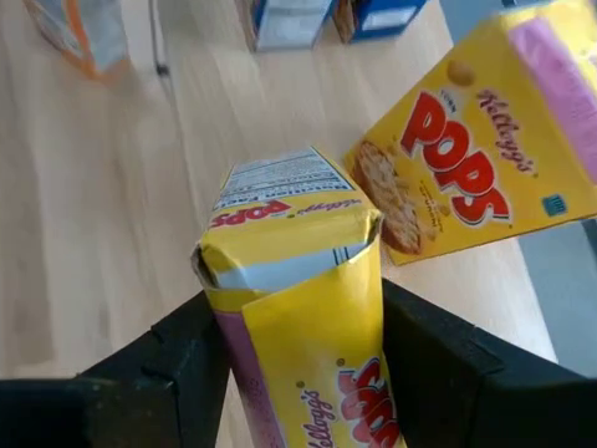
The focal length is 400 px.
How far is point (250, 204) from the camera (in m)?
0.09
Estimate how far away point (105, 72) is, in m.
0.38
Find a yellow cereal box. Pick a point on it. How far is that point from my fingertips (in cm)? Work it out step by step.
Where the fingertips would meet: pixel (306, 293), depth ≈ 10.9 cm
Yellow cereal box: pixel (290, 249), depth ≈ 7.3 cm
Forward = object depth − fingertip depth = 7.3 − 10.9 = -3.6 cm
Right of the fingertips ≈ -0.6 cm
Down from the fingertips ≈ -1.4 cm
Total distance = √(forward² + right² + down²) = √((-3.6)² + (-0.6)² + (-1.4)²) = 3.9 cm
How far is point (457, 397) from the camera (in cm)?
6.4
